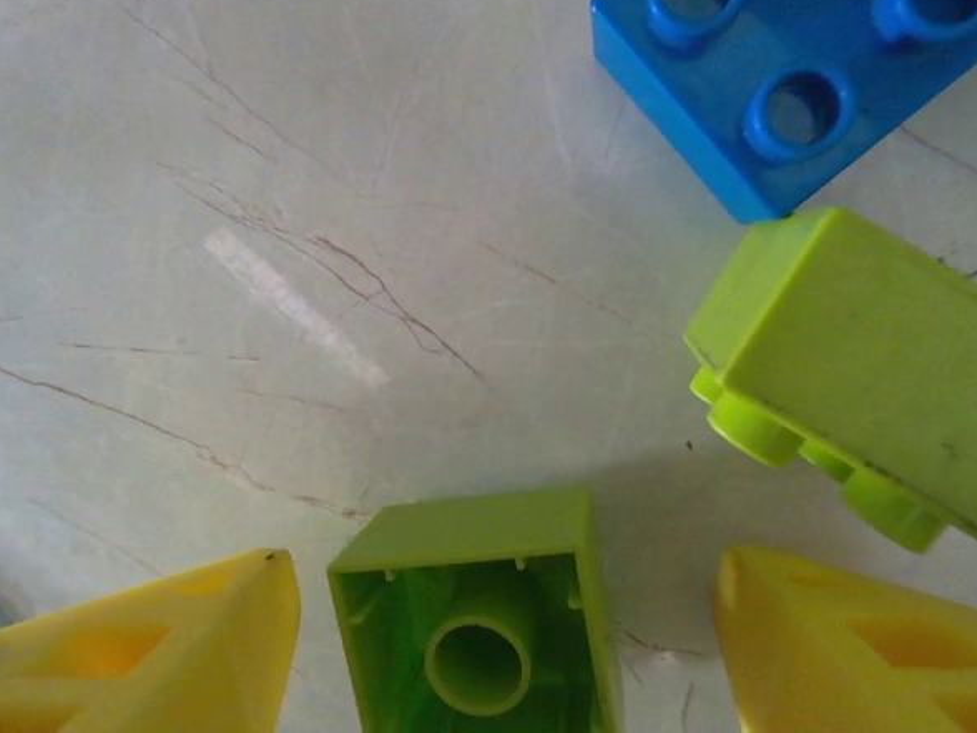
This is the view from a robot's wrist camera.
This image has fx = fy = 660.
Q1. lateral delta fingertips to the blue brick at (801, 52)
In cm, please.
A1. For the blue brick at (801, 52): 2.9 centimetres right.

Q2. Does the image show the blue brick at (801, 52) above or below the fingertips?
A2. In the image, the blue brick at (801, 52) is above the fingertips.

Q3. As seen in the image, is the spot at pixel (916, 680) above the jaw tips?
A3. No.

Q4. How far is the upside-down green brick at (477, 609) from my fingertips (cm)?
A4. Around 1.1 centimetres to the upside-down green brick at (477, 609).

